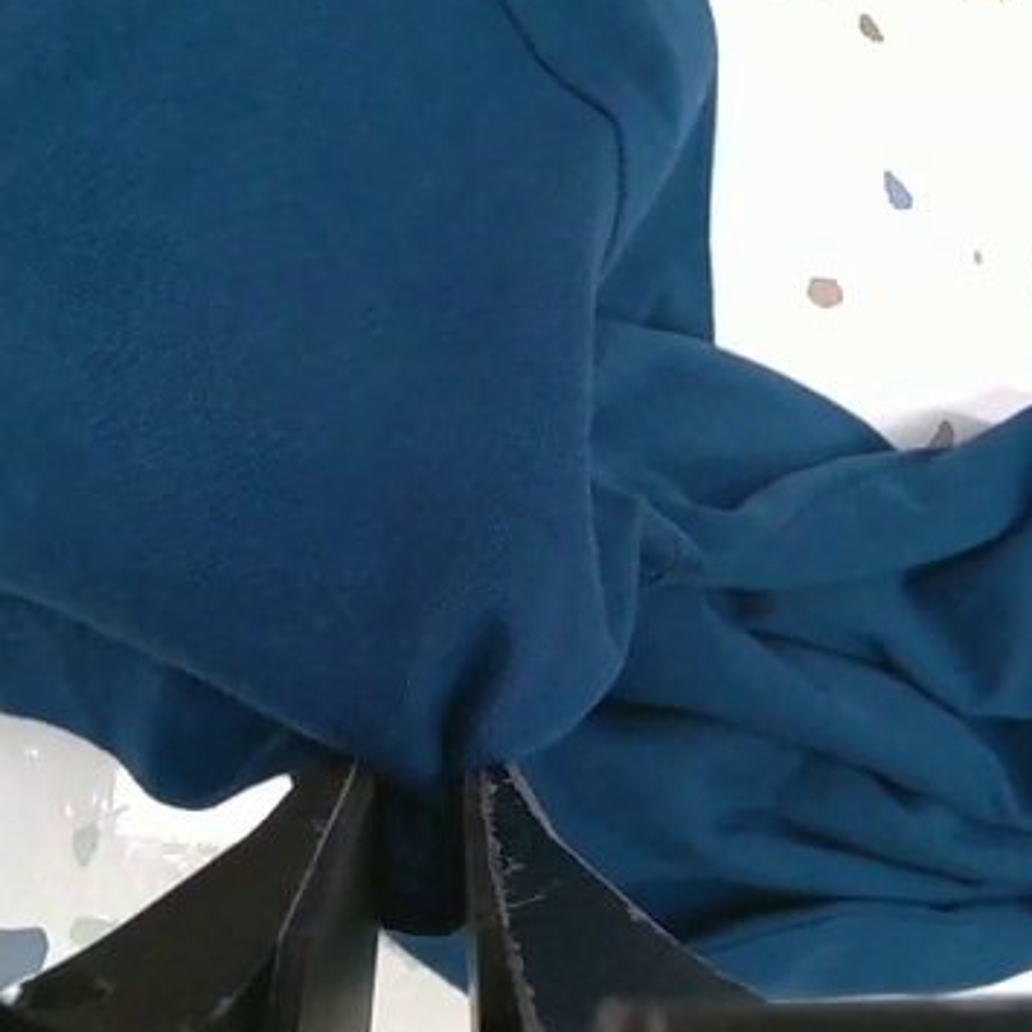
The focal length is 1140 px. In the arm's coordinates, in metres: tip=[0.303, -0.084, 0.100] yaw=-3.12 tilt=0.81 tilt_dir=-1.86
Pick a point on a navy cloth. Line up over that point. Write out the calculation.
Navy cloth: pixel (190, 274)
Going straight down, the gripper lands at: (421, 760)
Gap right in the picture ≈ -0.027 m
Gap up in the picture ≈ 0.064 m
Picture right, in the arm's axes = (cos(yaw), sin(yaw)) = (cos(-3.12), sin(-3.12)) = (-1.000, -0.022)
Picture up, in the arm's axes = (-sin(yaw), cos(yaw)) = (0.022, -1.000)
Move = gap right × picture right + gap up × picture up = -0.027 × (-1.000, -0.022) + 0.064 × (0.022, -1.000) = (0.028, -0.063) m
Goal = tip + move = (0.303, -0.084) + (0.028, -0.063) = (0.331, -0.147) m
Length of the move = √(0.028² + (-0.063)²) = 0.069 m
Lined up before the move (within 0.02 m)? 0.069 ≥ 0.02, so no
